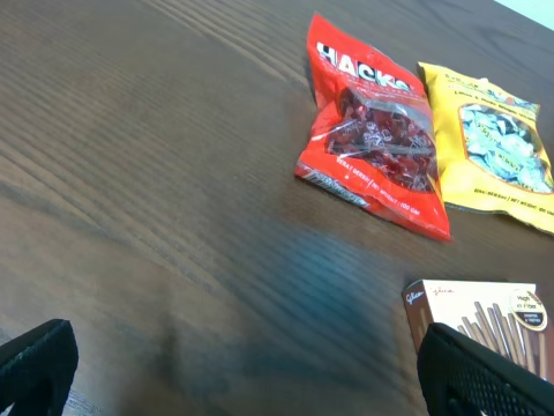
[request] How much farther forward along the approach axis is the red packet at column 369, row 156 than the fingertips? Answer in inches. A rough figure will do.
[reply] About 6 in.
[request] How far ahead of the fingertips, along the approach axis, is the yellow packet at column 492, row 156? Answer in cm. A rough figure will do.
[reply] The yellow packet at column 492, row 156: 19 cm.
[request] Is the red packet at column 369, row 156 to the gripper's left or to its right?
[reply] Looks like right.
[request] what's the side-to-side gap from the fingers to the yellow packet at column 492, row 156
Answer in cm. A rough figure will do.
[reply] 18 cm right, roughly.
